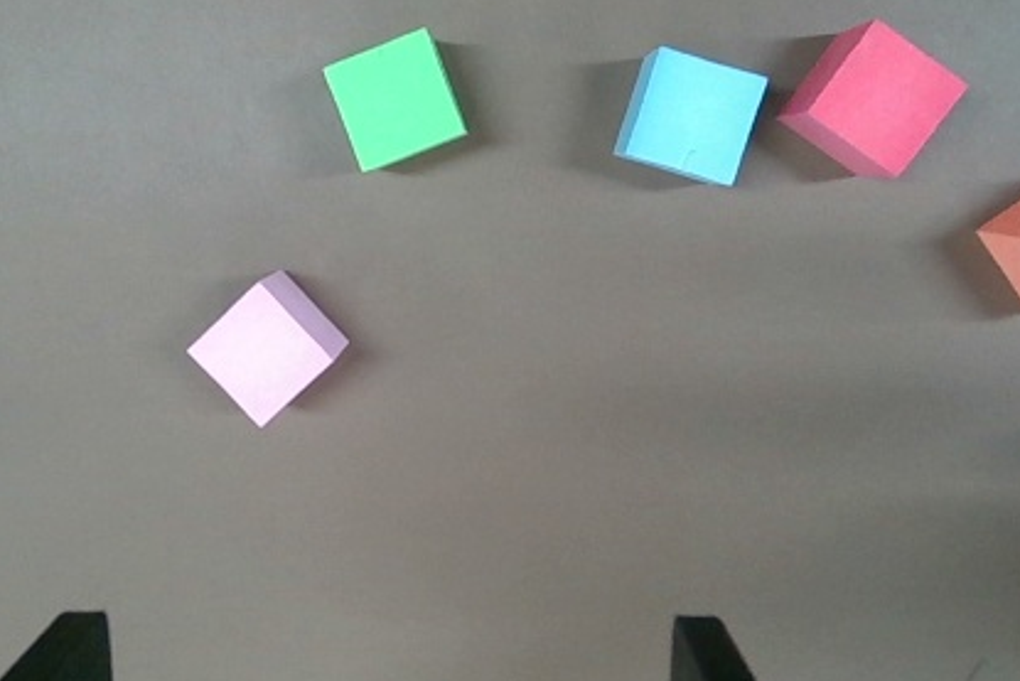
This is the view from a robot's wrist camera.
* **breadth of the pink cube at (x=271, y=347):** 7.1 cm
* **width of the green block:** 6.0 cm
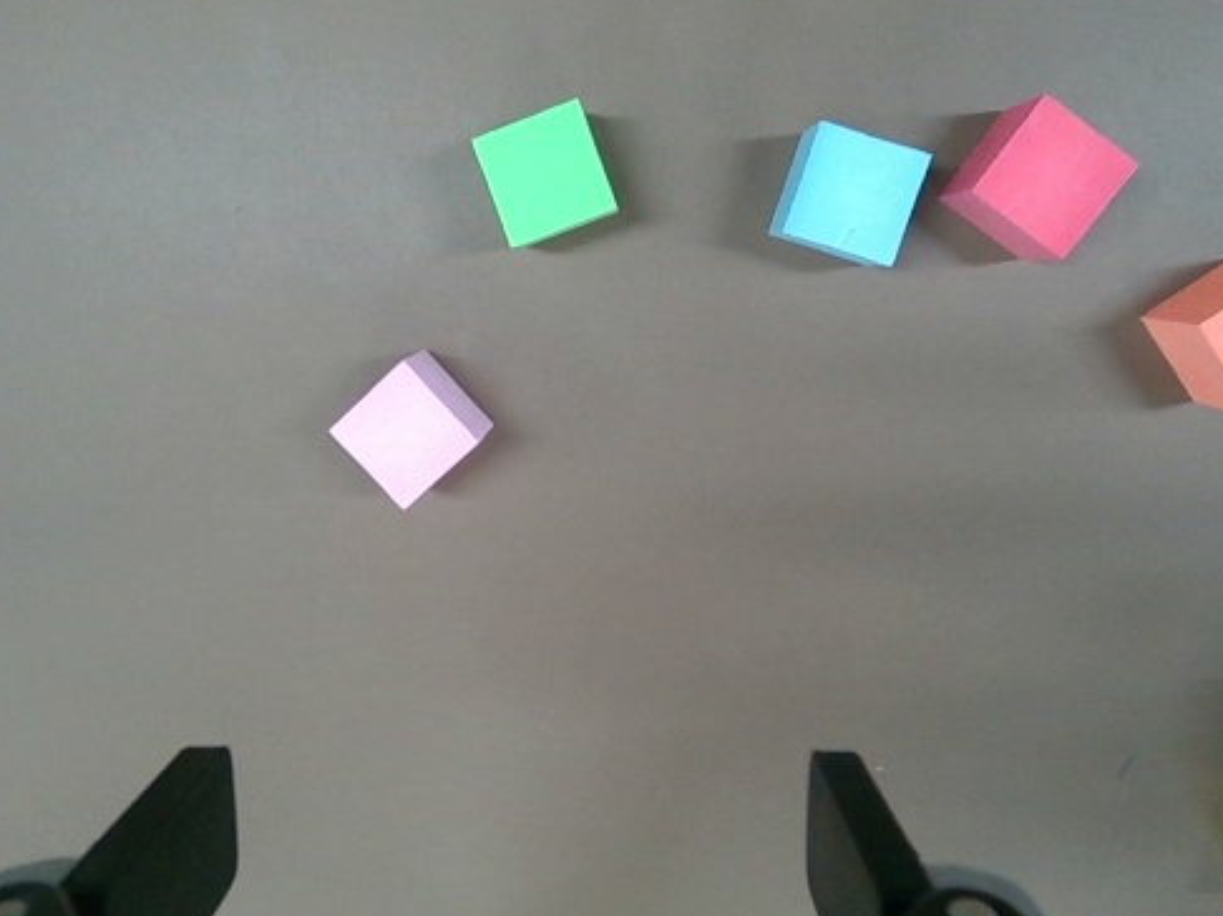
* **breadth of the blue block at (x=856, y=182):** 6.6 cm
